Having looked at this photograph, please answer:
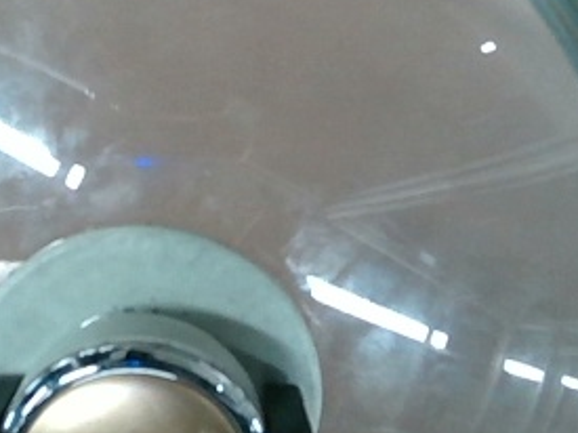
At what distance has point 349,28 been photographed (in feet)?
1.011

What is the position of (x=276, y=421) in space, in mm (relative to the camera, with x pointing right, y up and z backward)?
(-3, -36, -147)

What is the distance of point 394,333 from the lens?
0.869 feet

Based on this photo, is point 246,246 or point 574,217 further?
point 574,217

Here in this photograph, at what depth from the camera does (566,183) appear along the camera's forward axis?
0.316 metres

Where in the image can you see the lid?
(146, 53)

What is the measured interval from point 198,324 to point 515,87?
0.198 metres

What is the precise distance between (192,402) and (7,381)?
0.144 feet

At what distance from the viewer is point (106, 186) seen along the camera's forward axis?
9.71 inches

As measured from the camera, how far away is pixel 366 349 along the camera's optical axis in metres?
0.262

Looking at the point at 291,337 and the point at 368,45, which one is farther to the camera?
the point at 368,45

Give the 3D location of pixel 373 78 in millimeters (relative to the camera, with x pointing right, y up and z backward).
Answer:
(32, 53, -316)

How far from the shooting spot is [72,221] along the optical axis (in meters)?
0.227

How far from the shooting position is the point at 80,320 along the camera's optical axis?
0.157 meters

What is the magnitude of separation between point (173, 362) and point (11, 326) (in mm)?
41

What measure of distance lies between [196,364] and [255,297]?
0.027 meters

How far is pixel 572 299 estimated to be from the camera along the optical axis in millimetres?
302

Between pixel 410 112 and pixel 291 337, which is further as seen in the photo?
pixel 410 112
